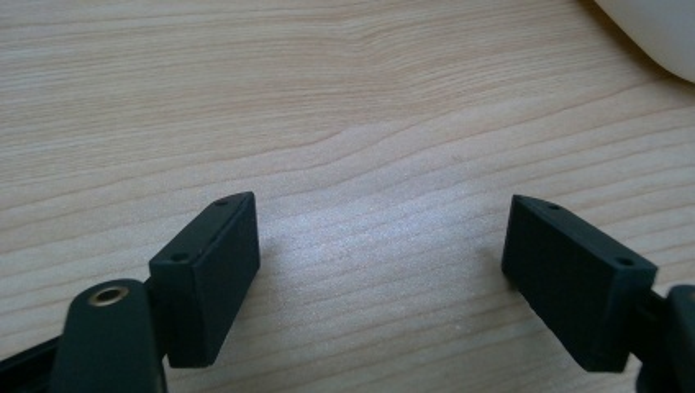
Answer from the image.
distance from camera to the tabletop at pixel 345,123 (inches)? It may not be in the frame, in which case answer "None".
5.9
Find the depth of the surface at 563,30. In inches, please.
7.1
